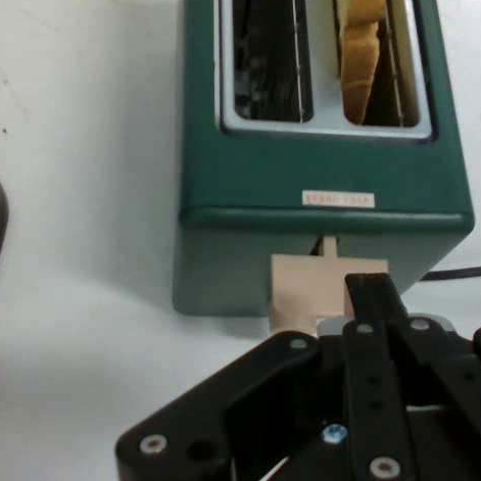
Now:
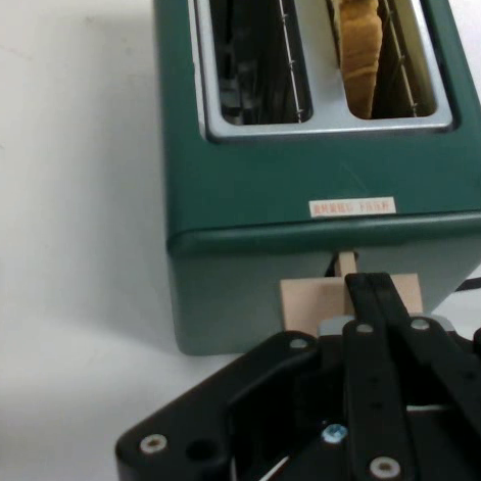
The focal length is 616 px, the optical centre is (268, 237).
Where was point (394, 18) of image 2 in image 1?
[392, 37]
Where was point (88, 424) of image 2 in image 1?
[87, 367]
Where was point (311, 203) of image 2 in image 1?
[304, 192]
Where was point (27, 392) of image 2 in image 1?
[34, 334]
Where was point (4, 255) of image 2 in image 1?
[22, 210]
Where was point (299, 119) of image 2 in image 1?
[301, 119]
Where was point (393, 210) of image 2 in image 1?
[372, 205]
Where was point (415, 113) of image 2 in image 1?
[401, 123]
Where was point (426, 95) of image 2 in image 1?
[412, 108]
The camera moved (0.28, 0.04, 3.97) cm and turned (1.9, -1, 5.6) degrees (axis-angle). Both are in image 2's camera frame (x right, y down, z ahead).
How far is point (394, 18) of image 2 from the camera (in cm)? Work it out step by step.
Same point in image 1: (392, 37)
Lens distortion: small
With the camera's turn undone = (392, 37) rotated by (-1.9, 1, -5.6) degrees = (383, 47)
Parallax in y = 47 - 18 = 29 px
Pixels from centre = 47 - 237 = -190 px
Depth = (focal length * move down - pixels from centre * move ahead) / parallax = (616 * 0.04 - (-190) * 3.97) / 29 = (24.64 - (-754.3)) / 29 = 778.94 / 29 = 26.9 cm
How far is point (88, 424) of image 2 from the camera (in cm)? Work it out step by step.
Same point in image 1: (87, 367)
Lens distortion: small
With the camera's turn undone = (87, 367) rotated by (-1.9, 1, -5.6) degrees = (112, 404)
Parallax in x = 112 - 88 = 24 px
Pixels from centre = 112 - 268 = -156 px
Depth = (focal length * move right - pixels from centre * move ahead) / parallax = (616 * 0.28 - (-156) * 3.97) / 24 = (172.48 - (-619.32)) / 24 = 791.8 / 24 = 33.0 cm
